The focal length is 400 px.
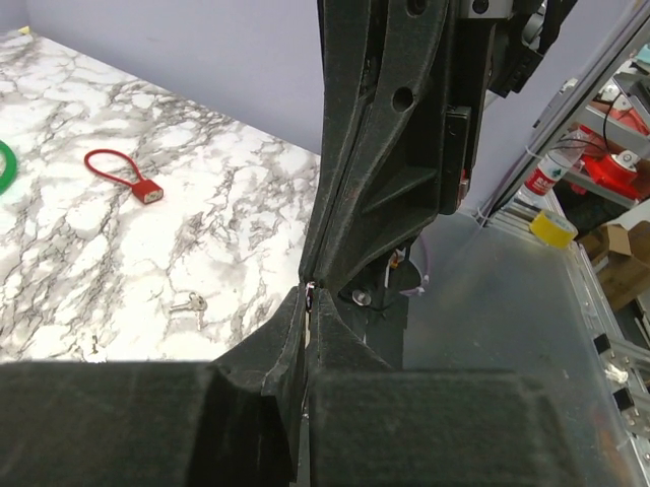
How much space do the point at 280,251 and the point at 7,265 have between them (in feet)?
1.117

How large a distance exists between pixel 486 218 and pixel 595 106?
29.0 centimetres

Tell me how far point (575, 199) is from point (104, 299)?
1.541 metres

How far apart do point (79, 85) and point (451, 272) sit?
769 mm

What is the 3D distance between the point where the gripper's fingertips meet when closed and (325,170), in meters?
0.051

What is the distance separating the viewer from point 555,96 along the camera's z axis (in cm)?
73.7

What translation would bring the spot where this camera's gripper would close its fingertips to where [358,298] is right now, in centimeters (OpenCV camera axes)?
(5.1, 5.6, 44.5)

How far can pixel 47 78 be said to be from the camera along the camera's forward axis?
0.711 metres

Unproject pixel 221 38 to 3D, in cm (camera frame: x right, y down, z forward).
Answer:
(-20.5, -40.7, 76.3)

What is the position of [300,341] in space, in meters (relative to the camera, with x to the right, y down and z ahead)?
(-0.007, 0.022, 0.096)

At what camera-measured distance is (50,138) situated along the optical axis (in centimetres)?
61.3

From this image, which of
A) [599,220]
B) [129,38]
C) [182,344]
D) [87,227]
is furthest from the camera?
[599,220]

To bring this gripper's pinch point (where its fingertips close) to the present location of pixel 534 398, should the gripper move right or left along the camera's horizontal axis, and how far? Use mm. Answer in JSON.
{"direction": "right", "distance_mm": 23}

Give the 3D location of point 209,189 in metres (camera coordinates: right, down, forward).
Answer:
(-0.196, -0.098, 0.661)

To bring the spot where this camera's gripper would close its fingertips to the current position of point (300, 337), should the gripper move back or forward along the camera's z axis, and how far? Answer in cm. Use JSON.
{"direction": "back", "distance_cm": 5.2}

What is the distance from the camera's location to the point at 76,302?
45.3 cm

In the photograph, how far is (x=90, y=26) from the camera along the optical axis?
79.3 cm

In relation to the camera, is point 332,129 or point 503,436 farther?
point 332,129

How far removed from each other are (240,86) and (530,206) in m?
0.780

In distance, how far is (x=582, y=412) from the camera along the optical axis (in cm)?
60.9

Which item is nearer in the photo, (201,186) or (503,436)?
(503,436)

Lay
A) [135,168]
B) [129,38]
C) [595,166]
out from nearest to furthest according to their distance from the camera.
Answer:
[135,168]
[129,38]
[595,166]

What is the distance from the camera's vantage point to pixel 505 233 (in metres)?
0.896

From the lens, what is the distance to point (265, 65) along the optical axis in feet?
2.565

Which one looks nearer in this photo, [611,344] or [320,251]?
[320,251]

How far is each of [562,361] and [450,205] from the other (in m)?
0.625

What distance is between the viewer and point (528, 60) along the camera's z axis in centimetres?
26.4
